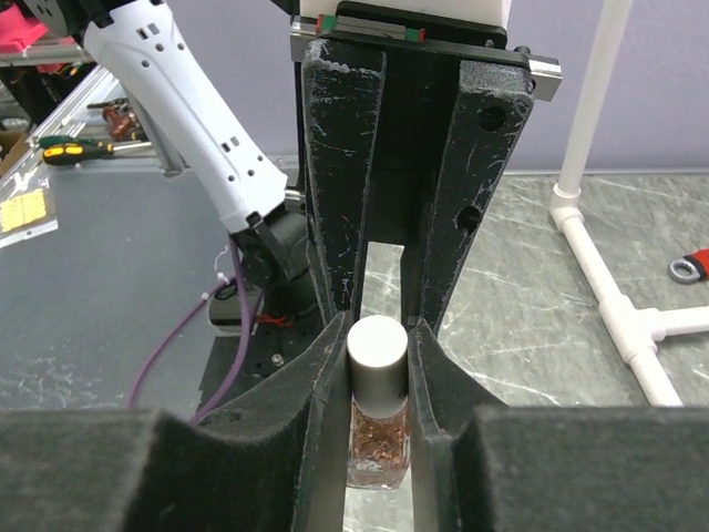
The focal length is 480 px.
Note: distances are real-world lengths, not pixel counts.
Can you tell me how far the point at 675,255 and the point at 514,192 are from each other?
0.22 meters

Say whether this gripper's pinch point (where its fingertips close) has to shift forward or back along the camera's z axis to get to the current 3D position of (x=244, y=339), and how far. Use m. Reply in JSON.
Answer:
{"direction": "forward", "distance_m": 0.319}

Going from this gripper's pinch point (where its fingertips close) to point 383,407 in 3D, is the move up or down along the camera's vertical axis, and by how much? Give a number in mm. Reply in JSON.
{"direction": "down", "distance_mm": 22}

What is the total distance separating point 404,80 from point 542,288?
460 millimetres

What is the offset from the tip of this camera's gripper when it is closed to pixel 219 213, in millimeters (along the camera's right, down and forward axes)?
(-132, -67, 309)

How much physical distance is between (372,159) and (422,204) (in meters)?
0.03

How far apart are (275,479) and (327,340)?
5.3 cm

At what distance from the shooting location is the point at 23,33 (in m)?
1.17

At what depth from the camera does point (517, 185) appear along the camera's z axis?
2.190 feet

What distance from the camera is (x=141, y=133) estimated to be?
2.804ft

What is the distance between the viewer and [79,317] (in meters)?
0.60

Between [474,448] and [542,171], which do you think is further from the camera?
[542,171]

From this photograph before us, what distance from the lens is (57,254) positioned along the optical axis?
2.235 ft

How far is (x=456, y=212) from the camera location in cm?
14.6

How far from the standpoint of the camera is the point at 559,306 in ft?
1.71

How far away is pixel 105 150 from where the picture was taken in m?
0.83

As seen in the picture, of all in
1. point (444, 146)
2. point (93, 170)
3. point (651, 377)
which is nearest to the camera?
point (444, 146)

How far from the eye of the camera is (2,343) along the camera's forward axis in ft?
1.93

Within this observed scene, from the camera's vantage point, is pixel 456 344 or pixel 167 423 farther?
pixel 456 344

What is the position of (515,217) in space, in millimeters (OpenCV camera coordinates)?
(215, -64, 623)

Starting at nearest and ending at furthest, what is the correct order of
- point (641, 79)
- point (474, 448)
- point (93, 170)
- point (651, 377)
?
1. point (474, 448)
2. point (651, 377)
3. point (641, 79)
4. point (93, 170)

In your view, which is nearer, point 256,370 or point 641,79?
point 256,370

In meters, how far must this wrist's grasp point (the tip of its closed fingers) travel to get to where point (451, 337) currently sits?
0.38

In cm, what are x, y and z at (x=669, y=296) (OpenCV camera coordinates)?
(35.6, 3.4, 50.9)

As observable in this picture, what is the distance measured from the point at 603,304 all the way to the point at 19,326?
669 mm

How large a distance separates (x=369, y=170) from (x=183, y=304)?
19.56 inches

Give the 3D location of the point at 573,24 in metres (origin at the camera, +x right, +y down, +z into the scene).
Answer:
(0.272, -0.300, 0.570)
